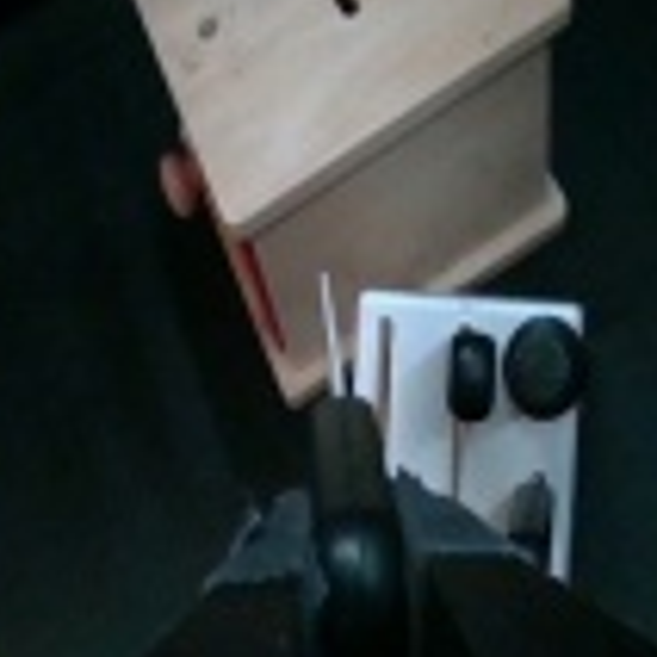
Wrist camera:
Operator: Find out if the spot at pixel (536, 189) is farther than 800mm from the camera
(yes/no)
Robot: No
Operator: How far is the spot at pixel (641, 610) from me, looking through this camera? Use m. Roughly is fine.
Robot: Maybe 0.39m.
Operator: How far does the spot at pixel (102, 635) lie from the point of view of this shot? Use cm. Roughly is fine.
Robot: 43cm.
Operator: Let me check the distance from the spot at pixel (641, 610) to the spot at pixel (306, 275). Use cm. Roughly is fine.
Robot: Looks like 17cm.
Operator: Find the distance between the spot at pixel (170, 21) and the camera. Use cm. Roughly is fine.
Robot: Roughly 41cm.
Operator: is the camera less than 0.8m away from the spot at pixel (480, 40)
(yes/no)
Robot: Yes
